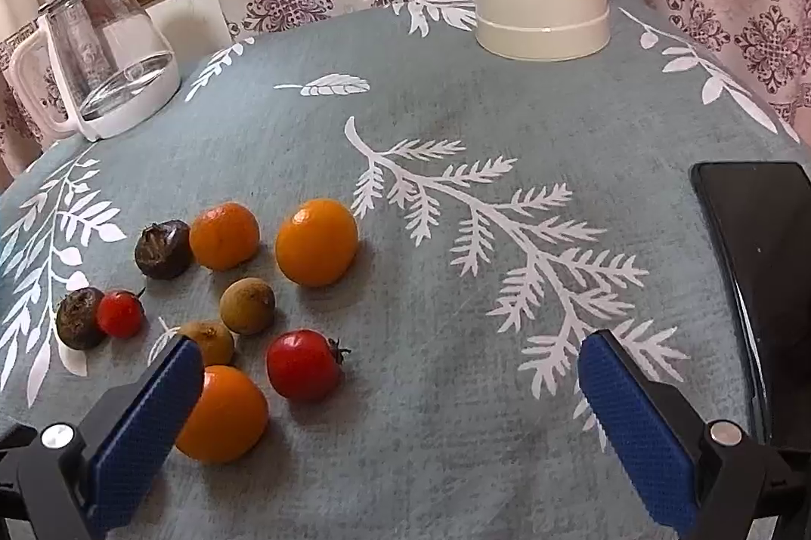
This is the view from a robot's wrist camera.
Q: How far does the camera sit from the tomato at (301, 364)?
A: Approximately 17.0 centimetres.
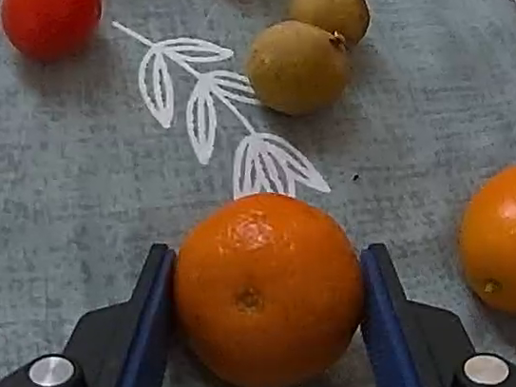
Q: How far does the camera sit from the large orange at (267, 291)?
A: Approximately 10.2 centimetres.
